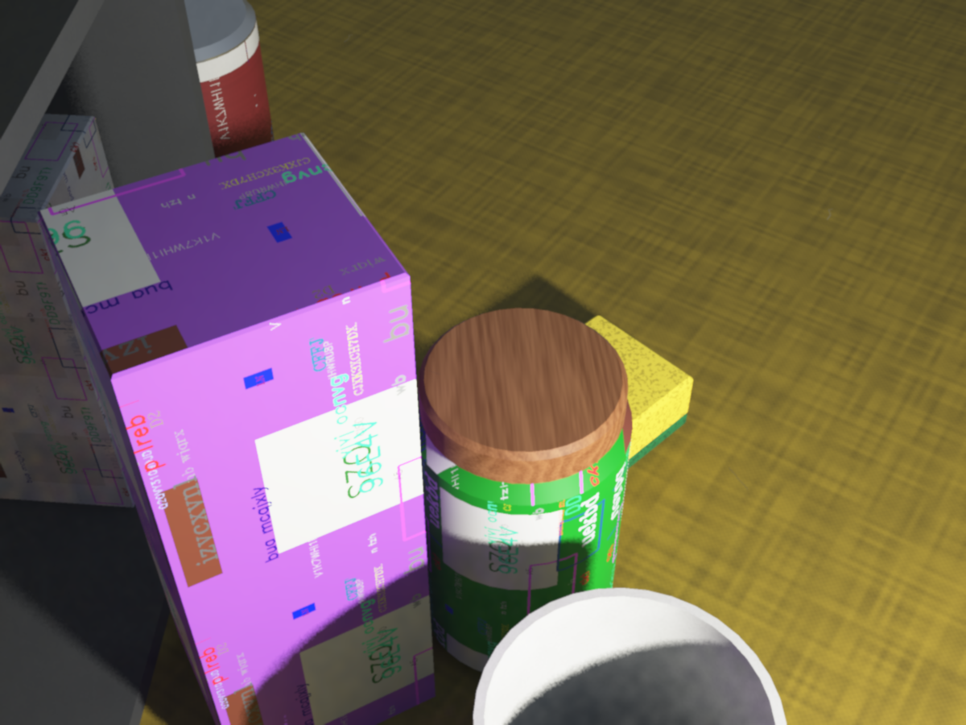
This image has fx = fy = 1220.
* **further back: the spot at pixel <671, 622> or the spot at pixel <100, 626>:** The spot at pixel <100, 626>.
* **distance from camera to the jar at <518, 470>:** 37.2 centimetres.
* **d(the jar at <518, 470>, the box at <263, 427>):** 9.0 centimetres.
* **viewer distance to the spot at pixel <200, 681>:** 43.4 centimetres.
* **more distant: the spot at pixel <21, 507> or the spot at pixel <296, 441>:** The spot at pixel <21, 507>.
